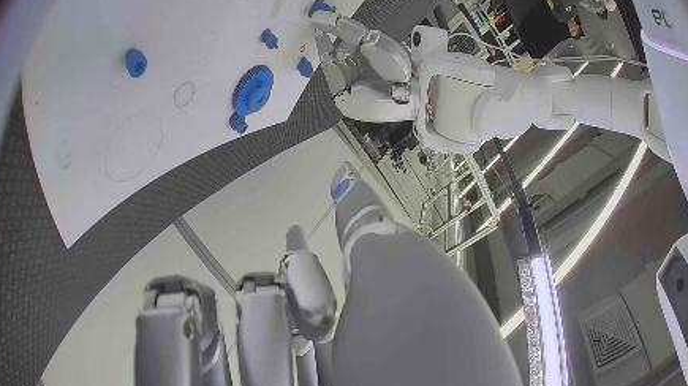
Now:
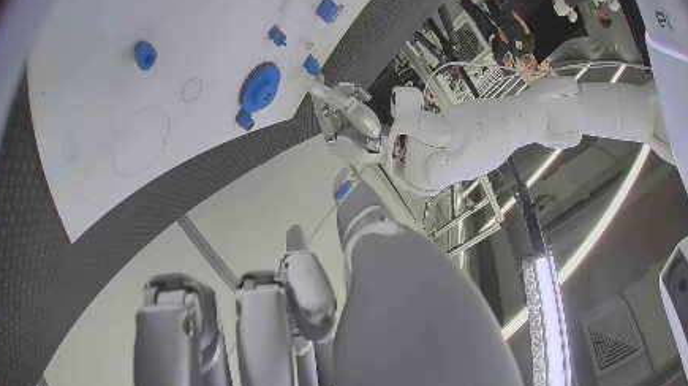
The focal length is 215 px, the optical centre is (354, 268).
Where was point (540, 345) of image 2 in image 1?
[536, 345]
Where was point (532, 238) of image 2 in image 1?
[528, 238]
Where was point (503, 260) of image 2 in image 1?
[500, 259]
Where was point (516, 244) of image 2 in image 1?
[512, 244]
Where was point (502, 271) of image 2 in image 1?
[499, 270]
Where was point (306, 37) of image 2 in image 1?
[298, 39]
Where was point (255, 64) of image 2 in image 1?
[247, 67]
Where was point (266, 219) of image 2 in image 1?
[262, 220]
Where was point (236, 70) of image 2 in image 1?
[228, 74]
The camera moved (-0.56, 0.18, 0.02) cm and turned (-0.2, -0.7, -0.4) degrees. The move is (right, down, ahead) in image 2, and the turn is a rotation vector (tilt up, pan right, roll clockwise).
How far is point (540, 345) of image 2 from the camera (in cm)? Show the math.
Match in image 1: (536, 345)
Lens distortion: too large to triangulate
Estimated depth ~ 45.4 cm
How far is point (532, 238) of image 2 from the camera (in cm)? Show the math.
Match in image 1: (528, 238)
Lens distortion: too large to triangulate
Estimated depth ~ 54.7 cm
